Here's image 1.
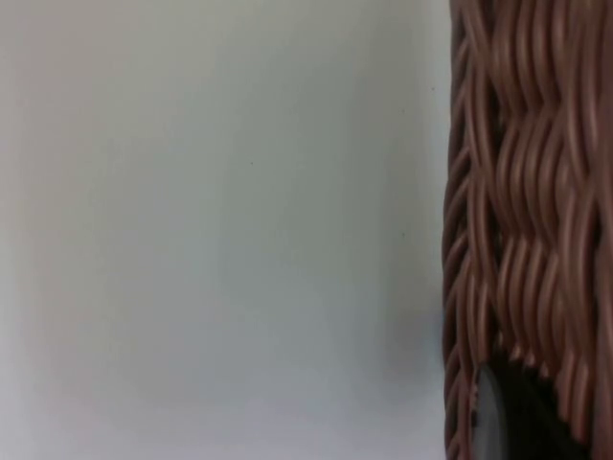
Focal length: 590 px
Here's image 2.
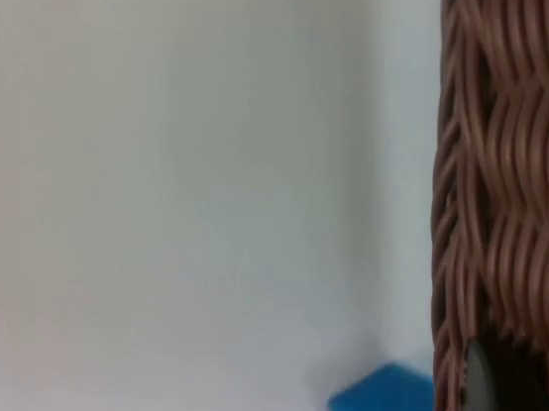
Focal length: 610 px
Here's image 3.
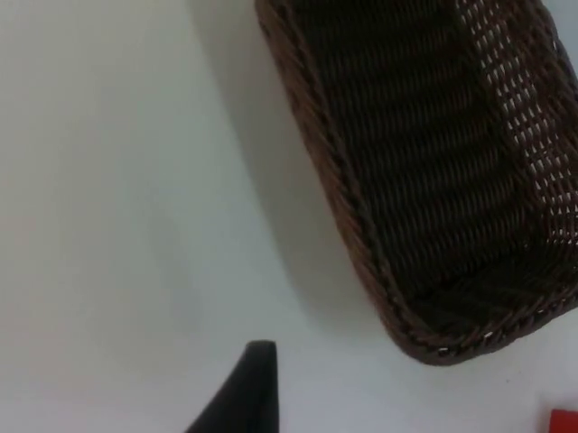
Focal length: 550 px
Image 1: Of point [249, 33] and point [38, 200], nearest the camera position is point [38, 200].
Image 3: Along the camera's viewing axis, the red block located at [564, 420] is 36.4 centimetres out.
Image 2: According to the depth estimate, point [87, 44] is 27.0 centimetres from the camera.
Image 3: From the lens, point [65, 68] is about 33.6 centimetres away.
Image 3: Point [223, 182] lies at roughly 34.7 centimetres from the camera.
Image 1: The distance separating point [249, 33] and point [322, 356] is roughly 16.9 centimetres.
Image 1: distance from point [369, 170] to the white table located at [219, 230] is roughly 9.2 centimetres
